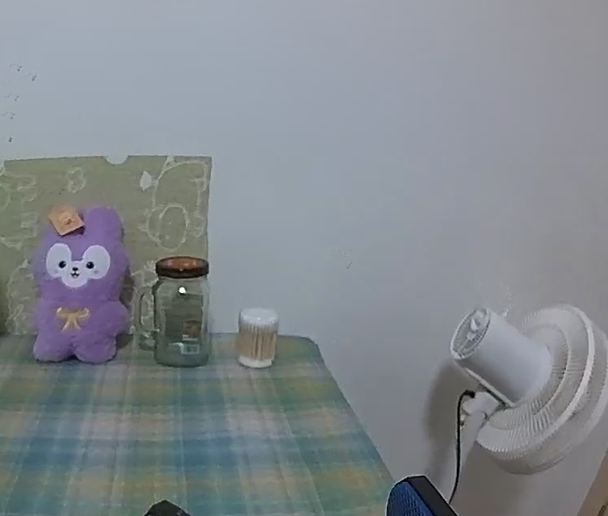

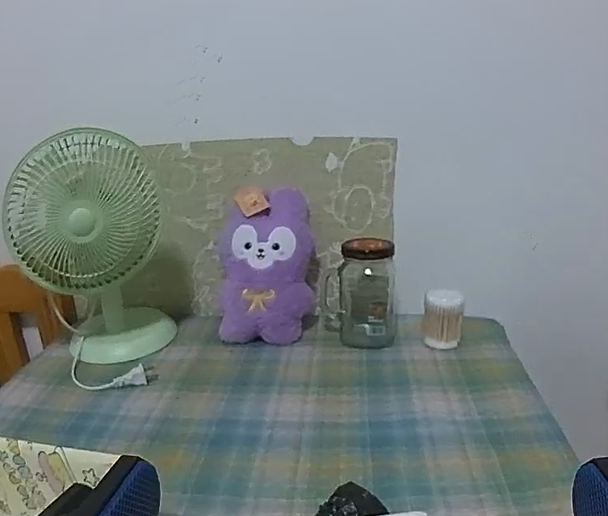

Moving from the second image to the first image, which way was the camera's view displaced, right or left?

Right.

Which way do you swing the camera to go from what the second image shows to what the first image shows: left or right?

Right.

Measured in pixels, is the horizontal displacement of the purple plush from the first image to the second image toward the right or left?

Right.

